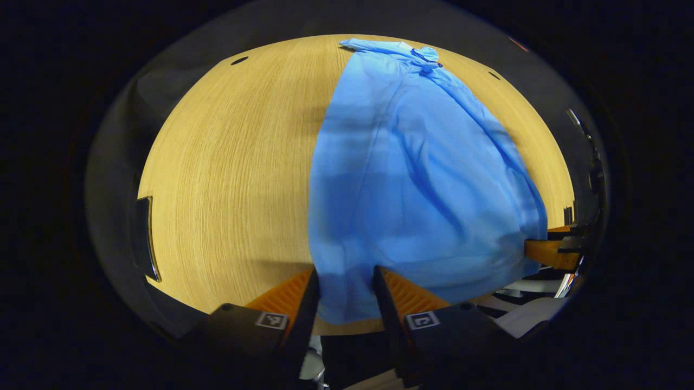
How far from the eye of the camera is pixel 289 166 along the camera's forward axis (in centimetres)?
16.6

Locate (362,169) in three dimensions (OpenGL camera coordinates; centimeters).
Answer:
(1.5, 3.1, -16.1)

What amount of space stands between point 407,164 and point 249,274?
204mm

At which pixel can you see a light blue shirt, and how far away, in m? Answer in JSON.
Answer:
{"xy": [412, 179], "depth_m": 0.162}

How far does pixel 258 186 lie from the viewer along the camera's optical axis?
0.16 m

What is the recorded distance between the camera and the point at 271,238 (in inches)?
5.85

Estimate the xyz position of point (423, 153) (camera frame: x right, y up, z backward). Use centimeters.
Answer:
(8.0, 5.4, -16.2)

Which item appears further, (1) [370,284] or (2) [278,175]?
(2) [278,175]

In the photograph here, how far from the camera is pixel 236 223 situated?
0.15m

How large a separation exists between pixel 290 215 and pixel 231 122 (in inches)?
7.20

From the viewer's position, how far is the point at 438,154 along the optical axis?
0.534 ft

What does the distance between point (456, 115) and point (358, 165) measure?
0.18 metres

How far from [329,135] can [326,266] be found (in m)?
0.15

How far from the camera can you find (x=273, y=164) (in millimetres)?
166

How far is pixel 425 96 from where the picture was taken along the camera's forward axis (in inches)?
7.56

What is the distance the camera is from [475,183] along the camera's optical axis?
0.15m

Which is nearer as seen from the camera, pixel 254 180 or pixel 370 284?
pixel 370 284

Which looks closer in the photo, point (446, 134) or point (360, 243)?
point (360, 243)

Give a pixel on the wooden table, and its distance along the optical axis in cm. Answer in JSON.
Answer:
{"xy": [227, 162], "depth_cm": 16.7}
